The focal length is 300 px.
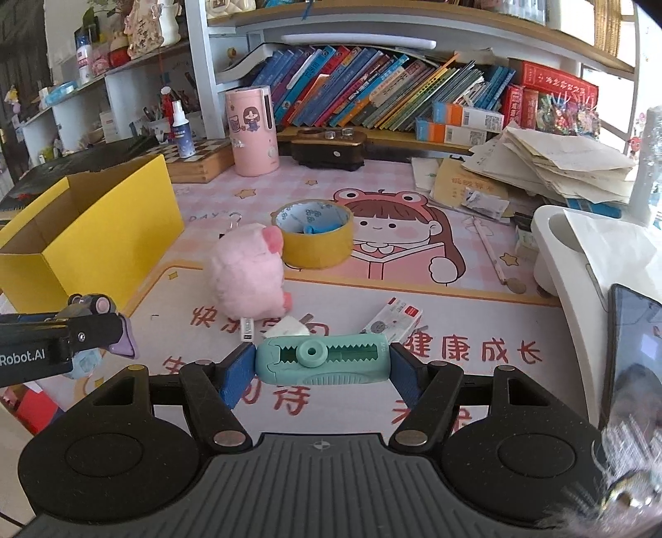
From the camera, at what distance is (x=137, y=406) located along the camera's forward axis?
0.201 ft

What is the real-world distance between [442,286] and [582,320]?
14.7 centimetres

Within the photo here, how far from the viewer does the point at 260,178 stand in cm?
52.1

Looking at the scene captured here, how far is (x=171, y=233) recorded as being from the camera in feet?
1.242

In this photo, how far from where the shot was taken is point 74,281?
0.220 m

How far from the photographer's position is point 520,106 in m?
0.468

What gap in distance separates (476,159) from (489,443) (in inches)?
22.03

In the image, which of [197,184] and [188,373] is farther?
[197,184]

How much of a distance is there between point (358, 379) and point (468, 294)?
20.4 centimetres

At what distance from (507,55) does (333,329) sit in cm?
74.3

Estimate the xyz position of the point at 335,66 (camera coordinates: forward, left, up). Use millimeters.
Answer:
(537, -34, 434)

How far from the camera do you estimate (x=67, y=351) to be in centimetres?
10.0

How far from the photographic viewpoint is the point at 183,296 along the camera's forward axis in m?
0.305

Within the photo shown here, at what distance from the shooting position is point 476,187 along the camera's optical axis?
440 millimetres

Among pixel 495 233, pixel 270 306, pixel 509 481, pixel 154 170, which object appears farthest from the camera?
pixel 495 233

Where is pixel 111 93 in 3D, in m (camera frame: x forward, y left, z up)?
(0.652, 0.623, 0.546)

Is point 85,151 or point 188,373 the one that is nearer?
point 188,373

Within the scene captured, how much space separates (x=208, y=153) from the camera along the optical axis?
1.752 ft

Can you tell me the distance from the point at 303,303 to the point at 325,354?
160mm

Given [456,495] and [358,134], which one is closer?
[456,495]

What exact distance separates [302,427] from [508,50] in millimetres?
832

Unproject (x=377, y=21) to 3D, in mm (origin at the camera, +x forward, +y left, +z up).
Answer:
(495, -127, 549)

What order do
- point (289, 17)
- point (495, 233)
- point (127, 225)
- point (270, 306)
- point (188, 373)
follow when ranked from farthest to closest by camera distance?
point (289, 17) > point (495, 233) > point (127, 225) > point (270, 306) > point (188, 373)
